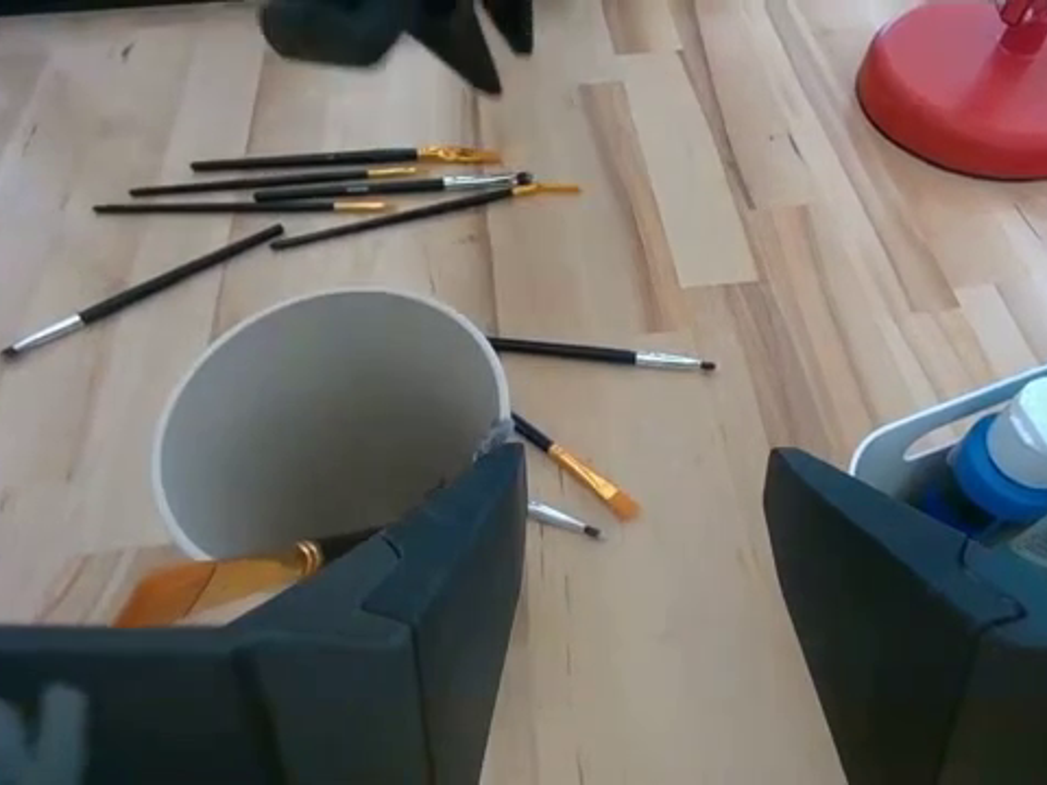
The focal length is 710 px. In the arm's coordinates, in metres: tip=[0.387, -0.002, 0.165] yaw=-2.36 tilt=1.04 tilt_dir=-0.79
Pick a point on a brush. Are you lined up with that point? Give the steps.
Brush: pixel (618, 500)
Spot straight below the gripper: (620, 761)
Offset right in the image ~ 0.000 m
Offset up in the image ~ 0.094 m
Image right, in the arm's axes = (cos(yaw), sin(yaw)) = (cos(-2.36), sin(-2.36)) = (-0.710, -0.704)
Image up, in the arm's axes = (-sin(yaw), cos(yaw)) = (0.704, -0.710)
Move = offset right * image right + offset up * image up = 0.000 * (-0.710, -0.704) + 0.094 * (0.704, -0.710) = (0.066, -0.067) m
New position = tip + move = (0.387, -0.002) + (0.066, -0.067) = (0.453, -0.069) m
Distance to move = sqrt(0.066**2 + (-0.067)**2) = 0.094 m
Lined up (within 0.02 m)? 0.094 >= 0.02, so no
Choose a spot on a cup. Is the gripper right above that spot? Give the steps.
Cup: pixel (337, 411)
Spot straight below the gripper: (620, 761)
Offset right in the image ~ -0.092 m
Offset up in the image ~ 0.082 m
Image right, in the arm's axes = (cos(yaw), sin(yaw)) = (cos(-2.36), sin(-2.36)) = (-0.710, -0.704)
Image up, in the arm's axes = (-sin(yaw), cos(yaw)) = (0.704, -0.710)
Move = offset right * image right + offset up * image up = -0.092 * (-0.710, -0.704) + 0.082 * (0.704, -0.710) = (0.123, 0.007) m
New position = tip + move = (0.387, -0.002) + (0.123, 0.007) = (0.510, 0.005) m
Distance to move = sqrt(0.123**2 + 0.007**2) = 0.123 m
Lined up (within 0.02 m)? 0.123 >= 0.02, so no
